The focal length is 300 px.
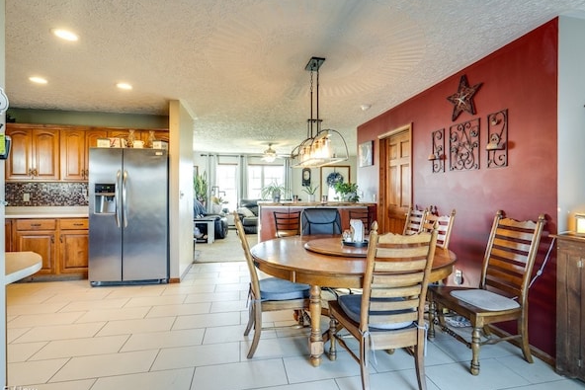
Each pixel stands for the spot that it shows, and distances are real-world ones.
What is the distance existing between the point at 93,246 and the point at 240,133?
11.5ft

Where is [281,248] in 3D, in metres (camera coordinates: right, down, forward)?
(-0.09, 0.44, 2.45)

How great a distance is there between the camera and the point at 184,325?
2.75 m

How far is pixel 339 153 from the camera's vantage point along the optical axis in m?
9.40

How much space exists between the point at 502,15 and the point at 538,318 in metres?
2.20

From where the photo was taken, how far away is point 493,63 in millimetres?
2565

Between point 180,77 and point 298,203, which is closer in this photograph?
point 180,77

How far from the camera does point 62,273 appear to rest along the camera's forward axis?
13.6ft

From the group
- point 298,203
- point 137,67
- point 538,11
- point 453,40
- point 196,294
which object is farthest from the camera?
point 298,203

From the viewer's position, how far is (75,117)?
4.59 meters

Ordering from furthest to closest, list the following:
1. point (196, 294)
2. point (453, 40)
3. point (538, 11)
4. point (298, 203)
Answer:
1. point (298, 203)
2. point (196, 294)
3. point (453, 40)
4. point (538, 11)

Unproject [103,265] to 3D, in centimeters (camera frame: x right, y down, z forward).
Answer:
(-242, 90, 390)

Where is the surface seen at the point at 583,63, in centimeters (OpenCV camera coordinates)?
(205, -93, 205)

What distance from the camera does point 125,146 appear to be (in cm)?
421

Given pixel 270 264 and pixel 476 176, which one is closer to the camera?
pixel 270 264

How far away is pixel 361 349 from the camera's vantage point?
1673 mm

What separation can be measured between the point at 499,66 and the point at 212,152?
8.15m

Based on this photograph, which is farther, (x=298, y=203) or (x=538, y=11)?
(x=298, y=203)

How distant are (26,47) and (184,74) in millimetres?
1264

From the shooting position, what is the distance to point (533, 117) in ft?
7.28

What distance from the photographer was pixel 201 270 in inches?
185

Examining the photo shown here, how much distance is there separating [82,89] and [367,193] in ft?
14.2

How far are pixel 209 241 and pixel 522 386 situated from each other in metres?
6.09
